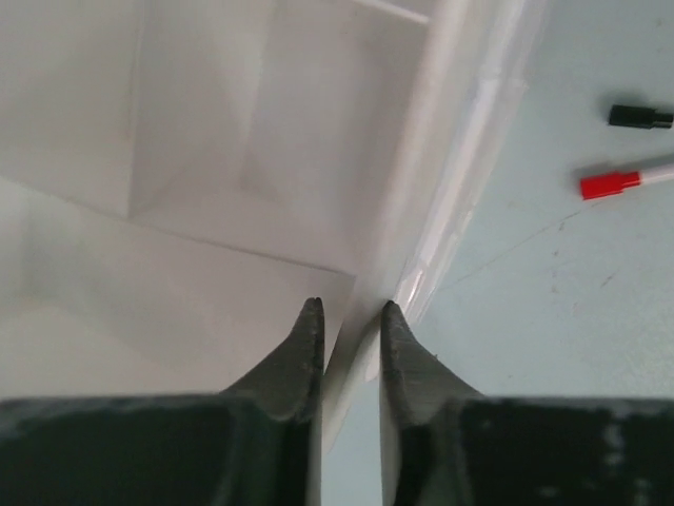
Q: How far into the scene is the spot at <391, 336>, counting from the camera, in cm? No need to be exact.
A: About 11 cm.
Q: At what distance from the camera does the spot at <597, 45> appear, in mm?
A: Roughly 259 mm.
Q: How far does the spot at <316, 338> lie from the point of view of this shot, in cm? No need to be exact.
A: Looks like 11 cm.
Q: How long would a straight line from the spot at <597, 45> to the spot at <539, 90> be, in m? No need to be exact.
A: They're about 0.04 m apart.
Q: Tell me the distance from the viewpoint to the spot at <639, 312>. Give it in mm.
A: The camera is 290 mm from the spot at <639, 312>.
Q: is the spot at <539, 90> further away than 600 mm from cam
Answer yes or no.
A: No
